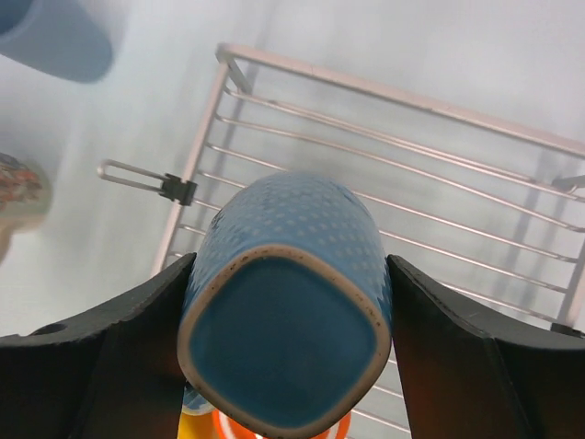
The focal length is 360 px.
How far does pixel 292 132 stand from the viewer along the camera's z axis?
337 millimetres

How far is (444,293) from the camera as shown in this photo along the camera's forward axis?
0.100 meters

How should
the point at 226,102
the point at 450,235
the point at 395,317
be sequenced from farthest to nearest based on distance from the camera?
the point at 226,102 > the point at 450,235 > the point at 395,317

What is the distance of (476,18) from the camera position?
1.062ft

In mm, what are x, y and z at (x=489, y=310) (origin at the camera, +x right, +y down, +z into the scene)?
(49, 23, 87)

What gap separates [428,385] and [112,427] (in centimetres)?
7.9

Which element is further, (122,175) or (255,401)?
(122,175)

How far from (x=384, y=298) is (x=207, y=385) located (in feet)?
0.176

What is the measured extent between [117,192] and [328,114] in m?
0.218

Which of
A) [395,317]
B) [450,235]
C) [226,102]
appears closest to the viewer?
[395,317]

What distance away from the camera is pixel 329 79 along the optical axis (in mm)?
246

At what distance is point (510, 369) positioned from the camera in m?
0.060

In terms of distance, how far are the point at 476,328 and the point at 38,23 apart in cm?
33.2

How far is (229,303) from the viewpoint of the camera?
0.300 feet

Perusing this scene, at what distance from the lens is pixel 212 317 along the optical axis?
92mm

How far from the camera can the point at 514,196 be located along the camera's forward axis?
12.40 inches

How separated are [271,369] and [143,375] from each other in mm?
32

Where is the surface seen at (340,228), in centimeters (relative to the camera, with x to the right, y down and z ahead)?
(1.4, 0.3, 10.7)

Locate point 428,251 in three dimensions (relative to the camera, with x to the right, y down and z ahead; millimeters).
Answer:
(122, 29, 321)

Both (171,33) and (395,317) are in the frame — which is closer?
(395,317)

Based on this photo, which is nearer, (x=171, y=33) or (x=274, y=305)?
(x=274, y=305)

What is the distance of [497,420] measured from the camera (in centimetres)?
6.7

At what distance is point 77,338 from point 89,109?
36.0 centimetres
